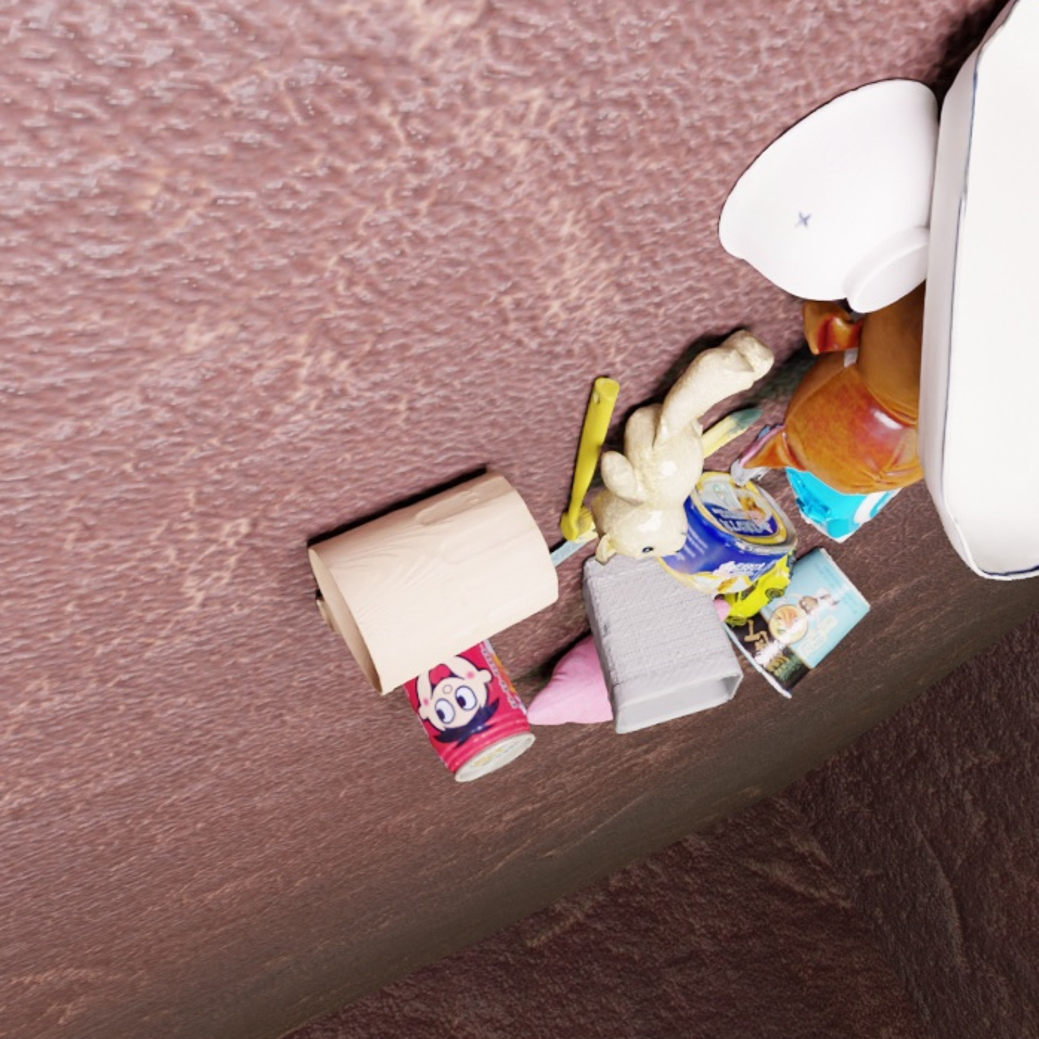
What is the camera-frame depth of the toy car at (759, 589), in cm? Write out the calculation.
Edges: (792, 555), (726, 623)
Real span across the view ≈ 8.4 cm
Apparent span = √((792 - 726)² + (623 - 555)²) = 95 px
Focal length ≈ 1370 px
Depth = focal length · real span / apparent span = 1370 · 8.4 / 95 = 121.1 cm
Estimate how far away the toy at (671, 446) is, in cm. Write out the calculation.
Edges: (732, 333), (617, 556)
Real span across the view ≈ 14.1 cm
Apparent span = √((732 - 617)² + (556 - 333)²) = 251 px
Depth = focal length · real span / apparent span = 1370 · 14.1 / 251 = 77.0 cm
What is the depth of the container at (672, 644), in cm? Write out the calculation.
Edges: (623, 555), (665, 723)
Real span across the view ≈ 12.4 cm
Apparent span = √((665 - 623)² + (723 - 555)²) = 173 px
Depth = focal length · real span / apparent span = 1370 · 12.4 / 173 = 98.2 cm
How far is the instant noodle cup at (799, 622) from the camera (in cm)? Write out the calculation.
Edges: (846, 574), (753, 668)
Real span across the view ≈ 12.7 cm
Apparent span = √((846 - 753)² + (668 - 574)²) = 132 px
Depth = focal length · real span / apparent span = 1370 · 12.7 / 132 = 131.8 cm
